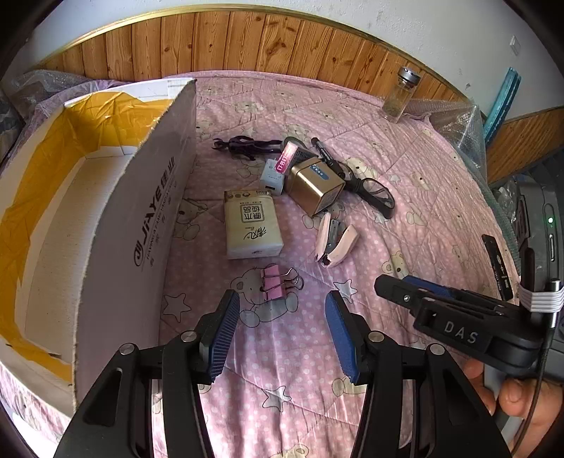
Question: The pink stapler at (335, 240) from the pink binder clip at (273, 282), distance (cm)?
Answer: 8.2 cm

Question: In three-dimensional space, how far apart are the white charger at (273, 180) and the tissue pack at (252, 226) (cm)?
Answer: 7.8 cm

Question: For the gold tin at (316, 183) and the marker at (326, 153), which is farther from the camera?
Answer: The marker

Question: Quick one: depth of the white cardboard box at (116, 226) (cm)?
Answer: 9.6 cm

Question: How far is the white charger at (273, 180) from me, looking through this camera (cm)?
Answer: 25.9 cm

